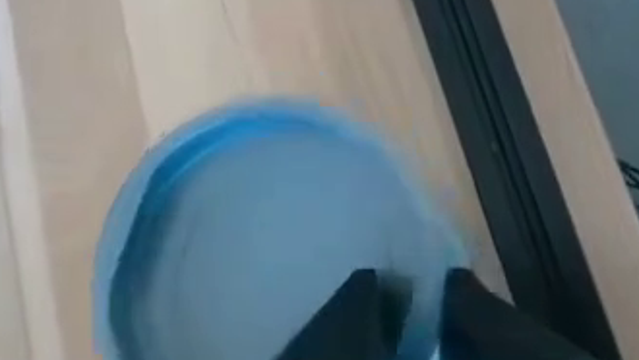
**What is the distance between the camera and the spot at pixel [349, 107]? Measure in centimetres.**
Its depth is about 18.8 cm.

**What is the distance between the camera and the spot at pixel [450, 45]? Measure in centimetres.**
Its depth is about 17.3 cm.

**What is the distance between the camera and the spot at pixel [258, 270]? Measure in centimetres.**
Its depth is about 10.7 cm.

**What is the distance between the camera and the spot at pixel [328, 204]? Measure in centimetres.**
Its depth is about 10.7 cm.

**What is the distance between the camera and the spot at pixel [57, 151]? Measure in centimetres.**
Its depth is about 22.4 cm.

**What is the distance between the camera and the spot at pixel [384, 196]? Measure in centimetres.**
Its depth is about 10.4 cm.

